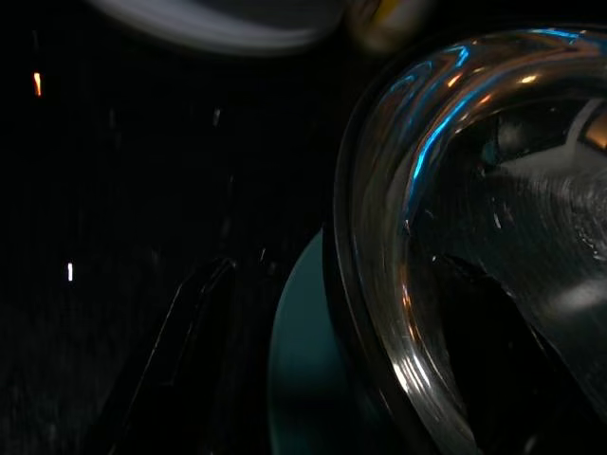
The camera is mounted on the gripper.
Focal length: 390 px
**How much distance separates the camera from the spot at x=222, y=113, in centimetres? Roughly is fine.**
approx. 23 cm

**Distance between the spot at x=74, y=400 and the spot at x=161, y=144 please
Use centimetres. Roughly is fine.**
approx. 13 cm

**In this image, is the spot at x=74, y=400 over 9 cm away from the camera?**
yep

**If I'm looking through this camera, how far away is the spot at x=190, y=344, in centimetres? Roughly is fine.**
approx. 7 cm

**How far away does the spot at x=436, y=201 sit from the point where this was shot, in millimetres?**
approx. 144 mm

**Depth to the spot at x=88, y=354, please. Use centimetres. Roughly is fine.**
approx. 14 cm

